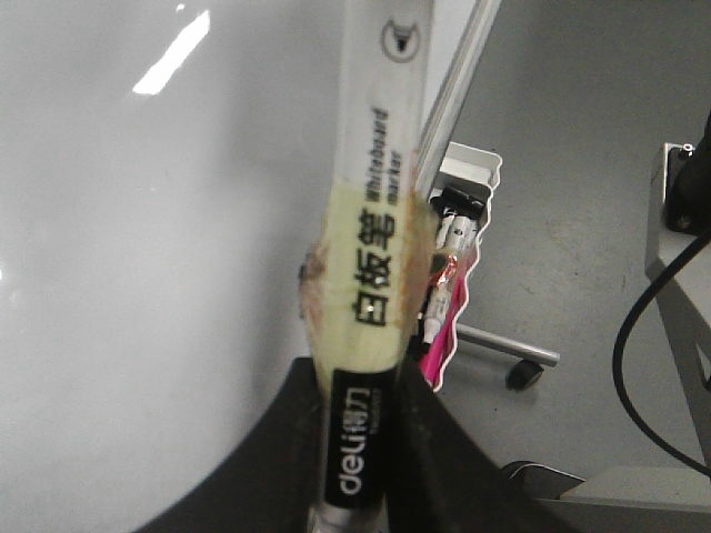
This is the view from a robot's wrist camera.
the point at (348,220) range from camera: 9.4 cm
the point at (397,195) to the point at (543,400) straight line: 113.5 cm
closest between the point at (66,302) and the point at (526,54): the point at (66,302)
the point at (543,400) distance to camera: 111.6 cm
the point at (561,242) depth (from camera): 132.3 cm
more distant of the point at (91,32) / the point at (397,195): the point at (91,32)
